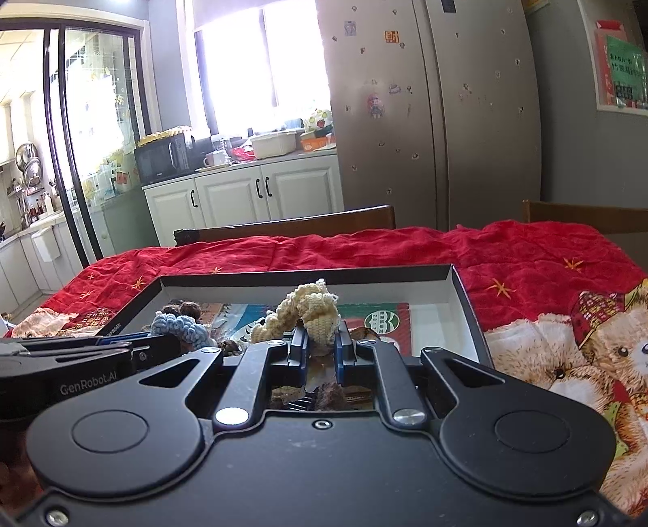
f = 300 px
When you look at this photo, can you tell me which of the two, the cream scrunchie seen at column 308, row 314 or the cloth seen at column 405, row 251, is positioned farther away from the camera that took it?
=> The cloth
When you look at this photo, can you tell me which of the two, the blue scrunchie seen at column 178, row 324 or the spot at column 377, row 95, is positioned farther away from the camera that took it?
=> The spot at column 377, row 95
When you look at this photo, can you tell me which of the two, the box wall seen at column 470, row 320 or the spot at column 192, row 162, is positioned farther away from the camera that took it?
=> The spot at column 192, row 162
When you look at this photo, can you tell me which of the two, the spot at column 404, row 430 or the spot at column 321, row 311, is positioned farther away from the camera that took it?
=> The spot at column 321, row 311
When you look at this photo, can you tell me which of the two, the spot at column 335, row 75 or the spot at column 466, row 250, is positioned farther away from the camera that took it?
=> The spot at column 335, row 75
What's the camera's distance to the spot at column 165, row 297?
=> Approximately 31.5 centimetres
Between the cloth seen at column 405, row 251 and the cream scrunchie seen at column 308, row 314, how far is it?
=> Approximately 25.7 centimetres
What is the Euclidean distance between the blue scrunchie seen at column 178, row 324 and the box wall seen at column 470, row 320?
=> Approximately 19.9 centimetres
